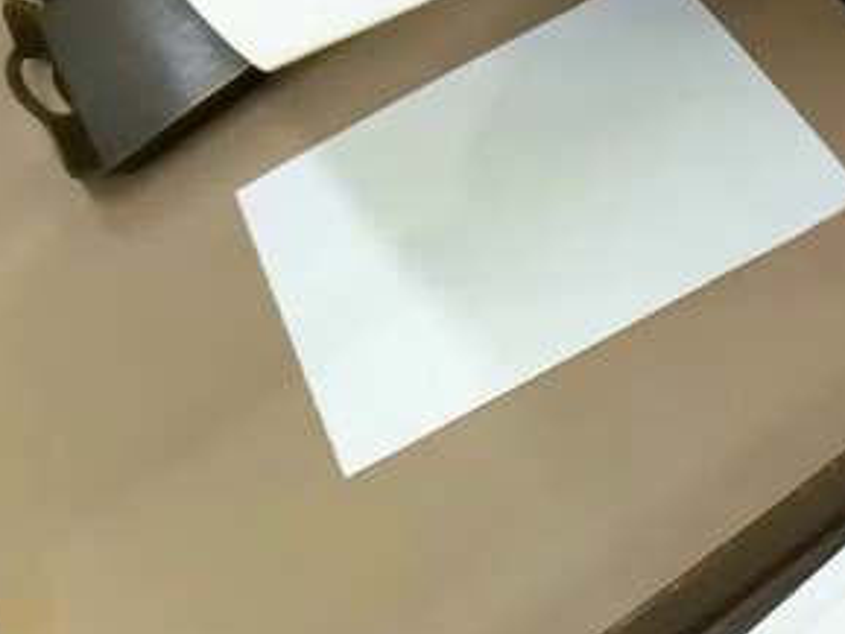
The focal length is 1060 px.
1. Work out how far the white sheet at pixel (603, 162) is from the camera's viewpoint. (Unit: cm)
55.2 centimeters
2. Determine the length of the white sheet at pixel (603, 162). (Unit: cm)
29.2 centimeters
